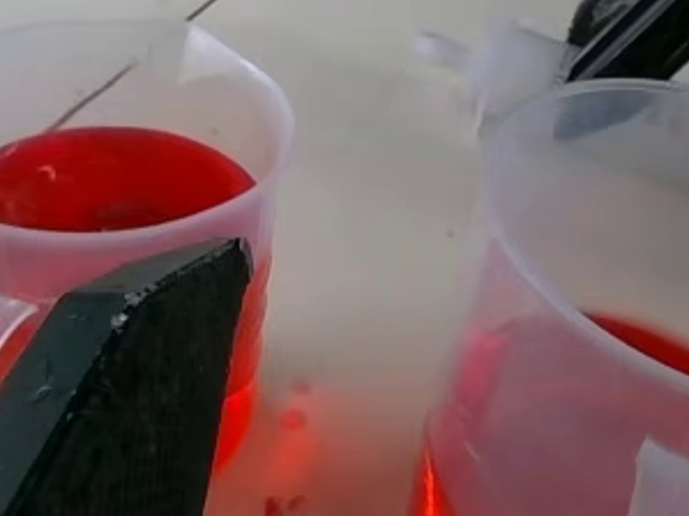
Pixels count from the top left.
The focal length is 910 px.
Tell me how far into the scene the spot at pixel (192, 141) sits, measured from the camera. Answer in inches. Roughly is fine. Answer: 8 in
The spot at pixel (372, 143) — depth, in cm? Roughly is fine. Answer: 32 cm
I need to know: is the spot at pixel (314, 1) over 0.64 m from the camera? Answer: Nope
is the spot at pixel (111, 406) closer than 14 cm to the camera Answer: Yep
